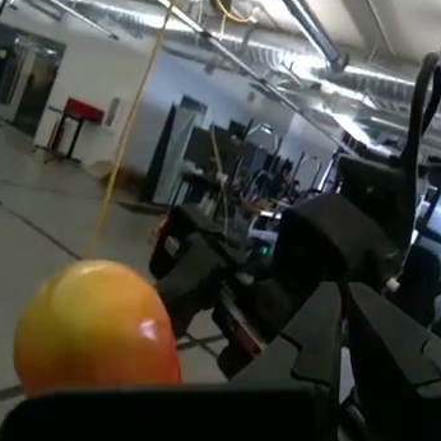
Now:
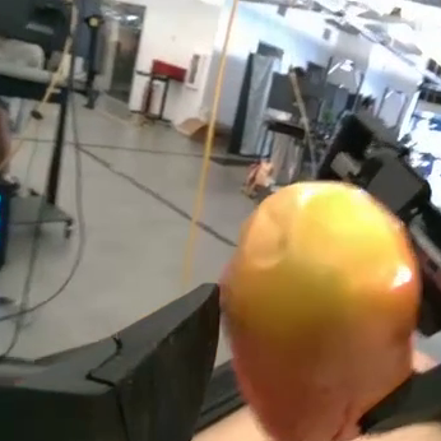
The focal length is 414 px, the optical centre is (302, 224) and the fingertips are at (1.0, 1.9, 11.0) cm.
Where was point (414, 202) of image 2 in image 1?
[218, 275]
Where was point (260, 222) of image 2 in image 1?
[42, 288]
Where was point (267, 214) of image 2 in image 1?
[47, 283]
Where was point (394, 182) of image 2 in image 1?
[196, 261]
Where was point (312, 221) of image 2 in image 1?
[79, 289]
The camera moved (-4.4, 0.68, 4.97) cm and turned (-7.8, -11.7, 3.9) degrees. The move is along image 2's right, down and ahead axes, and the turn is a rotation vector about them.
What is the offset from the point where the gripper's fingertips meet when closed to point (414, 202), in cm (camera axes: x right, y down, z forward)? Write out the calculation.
In image 1: (218, 275)
Lens distortion: small
Corrected for the turn = (218, 275) rotated by (7.8, 11.7, -3.9) degrees = (306, 220)
Parallax in x = 306 - 414 = -108 px
Pixels from centre = 306 - 302 = 4 px
Depth = (focal length * move right - pixels from centre * move ahead) / parallax = (414 * (-4.4) - 4 * 4.97) / (-108) = (-1821.6 - 19.88) / (-108) = -1841.48 / (-108) = 17.1 cm
Right of the camera = (x - centre x) * depth / focal length = (414 - 302) * 17.1 / 414 = 4.6 cm
Down from the camera = (y - centre y) * depth / focal length = (202 - 224) * 17.1 / 414 = -0.9 cm
Offset = (right, down, depth) - fingertips = (4.6, -0.9, 17.1) - (1.0, 1.9, 11.0) = (3.6, -2.8, 6.1) cm
Between the fingers? no
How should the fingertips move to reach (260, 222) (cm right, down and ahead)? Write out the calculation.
In image 1: (42, 288)
Lens distortion: small
Corrected for the turn = (42, 288) rotated by (7.8, 11.7, -3.9) degrees = (153, 241)
Parallax in x = 153 - 260 = -107 px
Pixels from centre = 153 - 302 = -149 px
Depth = (focal length * move right - pixels from centre * move ahead) / parallax = (414 * (-4.4) - (-149) * 4.97) / (-107) = (-1821.6 - (-740.53)) / (-107) = -1081.07 / (-107) = 10.1 cm
Right of the camera = (x - centre x) * depth / focal length = (260 - 302) * 10.1 / 414 = -1.0 cm
Down from the camera = (y - centre y) * depth / focal length = (222 - 224) * 10.1 / 414 = 0.0 cm
Offset = (right, down, depth) - fingertips = (-1.0, 0.0, 10.1) - (1.0, 1.9, 11.0) = (-2.0, -1.9, -0.9) cm
Between the fingers? no
